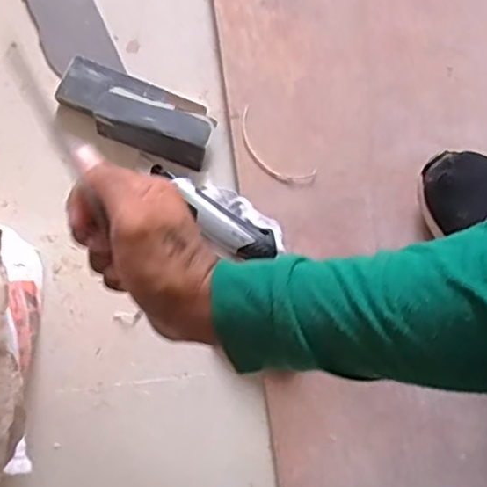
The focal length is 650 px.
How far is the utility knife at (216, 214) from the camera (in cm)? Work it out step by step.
Edges: (150, 172), (277, 250)
Physical size across the line of sight ≈ 14.8 cm
Size in pixels = √((277 − 150)² + (250 − 172)²) = 149 px
Depth = focal length × physical size / size in pixels = 650 × 14.8 / 149 = 64.6 cm
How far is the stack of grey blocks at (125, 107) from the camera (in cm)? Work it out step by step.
Edges: (58, 84), (209, 143)
Physical size across the line of sight ≈ 16.6 cm
Size in pixels = √((209 − 58)² + (143 − 84)²) = 162 px
Depth = focal length × physical size / size in pixels = 650 × 16.6 / 162 = 66.6 cm
